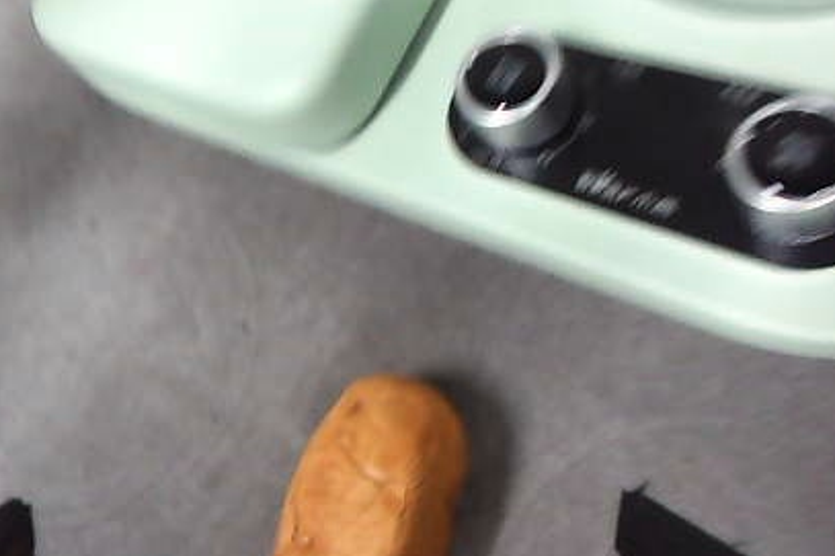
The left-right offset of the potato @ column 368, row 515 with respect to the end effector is 1.3 cm right.
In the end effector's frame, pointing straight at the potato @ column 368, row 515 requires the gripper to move down.
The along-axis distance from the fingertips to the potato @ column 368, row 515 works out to 13.8 cm.
